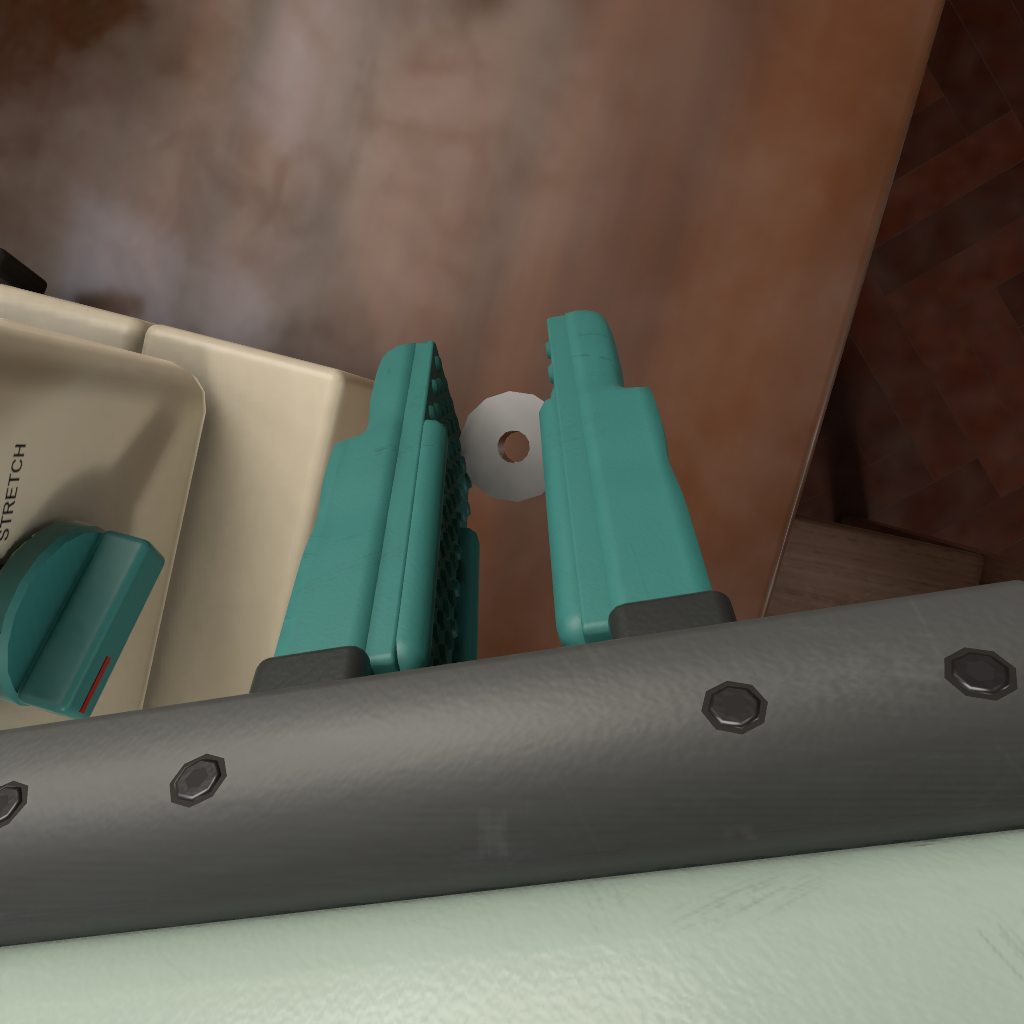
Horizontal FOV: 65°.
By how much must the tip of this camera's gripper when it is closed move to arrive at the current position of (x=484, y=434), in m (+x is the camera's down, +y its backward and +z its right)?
(0.008, 0.001, -0.004)

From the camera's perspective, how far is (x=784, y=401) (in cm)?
28.7

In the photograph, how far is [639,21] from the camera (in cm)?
28.2

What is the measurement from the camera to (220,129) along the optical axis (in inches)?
11.78

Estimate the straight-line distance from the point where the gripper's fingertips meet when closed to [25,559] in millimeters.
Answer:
105

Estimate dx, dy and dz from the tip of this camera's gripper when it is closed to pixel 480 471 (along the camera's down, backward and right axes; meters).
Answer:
(0.015, 0.001, -0.005)

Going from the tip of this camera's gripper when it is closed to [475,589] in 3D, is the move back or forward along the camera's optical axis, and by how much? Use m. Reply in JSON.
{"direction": "back", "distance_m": 0.025}

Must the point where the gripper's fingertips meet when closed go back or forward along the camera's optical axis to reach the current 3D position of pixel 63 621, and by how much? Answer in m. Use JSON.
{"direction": "forward", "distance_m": 0.023}

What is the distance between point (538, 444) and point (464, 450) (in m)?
0.014

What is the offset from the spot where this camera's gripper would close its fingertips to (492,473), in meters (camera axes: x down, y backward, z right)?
(0.015, 0.001, -0.002)

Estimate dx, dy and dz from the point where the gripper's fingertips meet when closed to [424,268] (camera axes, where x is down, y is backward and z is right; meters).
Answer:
(-0.067, -0.144, -0.031)

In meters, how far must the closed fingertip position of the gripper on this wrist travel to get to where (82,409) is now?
0.099

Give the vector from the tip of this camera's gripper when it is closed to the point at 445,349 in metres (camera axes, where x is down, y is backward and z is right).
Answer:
(-0.038, -0.145, -0.023)

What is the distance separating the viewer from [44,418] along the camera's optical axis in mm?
168

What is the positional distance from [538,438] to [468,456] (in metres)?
0.014

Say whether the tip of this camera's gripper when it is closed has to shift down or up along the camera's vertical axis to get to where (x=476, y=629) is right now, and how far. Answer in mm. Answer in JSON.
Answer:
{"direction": "down", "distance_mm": 40}

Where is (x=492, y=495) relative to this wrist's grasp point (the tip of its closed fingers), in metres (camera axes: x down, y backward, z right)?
(0.019, 0.000, -0.002)

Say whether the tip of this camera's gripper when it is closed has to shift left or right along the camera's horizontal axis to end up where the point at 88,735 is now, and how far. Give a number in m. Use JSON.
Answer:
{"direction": "left", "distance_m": 0.037}

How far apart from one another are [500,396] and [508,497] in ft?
0.062

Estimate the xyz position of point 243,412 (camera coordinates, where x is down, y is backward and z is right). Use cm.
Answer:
(-3.0, -24.5, -8.2)
